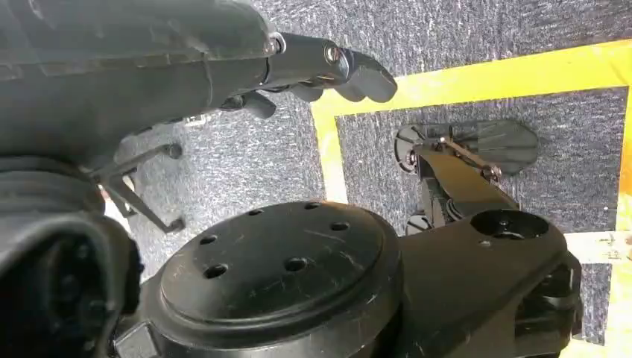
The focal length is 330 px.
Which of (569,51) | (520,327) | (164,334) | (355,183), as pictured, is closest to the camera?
(164,334)

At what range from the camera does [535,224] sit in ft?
0.66

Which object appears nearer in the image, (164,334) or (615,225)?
(164,334)

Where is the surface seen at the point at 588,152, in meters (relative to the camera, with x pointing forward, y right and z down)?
(0.390, 0.333, -0.035)

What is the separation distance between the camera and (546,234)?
0.19m

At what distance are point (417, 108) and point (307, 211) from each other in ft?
1.19

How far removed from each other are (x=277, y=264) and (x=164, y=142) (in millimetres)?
686

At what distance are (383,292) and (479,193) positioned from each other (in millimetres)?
183

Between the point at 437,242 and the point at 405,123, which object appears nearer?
the point at 437,242

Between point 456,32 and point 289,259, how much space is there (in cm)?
42.4

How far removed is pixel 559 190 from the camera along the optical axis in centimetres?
41.2

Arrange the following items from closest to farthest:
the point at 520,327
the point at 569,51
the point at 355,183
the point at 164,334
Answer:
the point at 164,334 → the point at 520,327 → the point at 569,51 → the point at 355,183

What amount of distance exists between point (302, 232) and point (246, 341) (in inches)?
2.03

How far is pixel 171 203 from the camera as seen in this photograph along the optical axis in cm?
74.5

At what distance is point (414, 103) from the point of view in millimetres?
467

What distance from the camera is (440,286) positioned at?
15.4cm

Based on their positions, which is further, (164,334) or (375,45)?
(375,45)

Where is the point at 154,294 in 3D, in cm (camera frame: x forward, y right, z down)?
(12.6, -6.3, 4.4)

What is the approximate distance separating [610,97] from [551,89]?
0.06 metres

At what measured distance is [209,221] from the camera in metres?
0.70

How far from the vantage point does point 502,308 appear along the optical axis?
143mm

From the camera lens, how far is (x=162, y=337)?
0.363 ft

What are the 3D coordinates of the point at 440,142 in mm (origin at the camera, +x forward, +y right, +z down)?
(431, 168, -51)
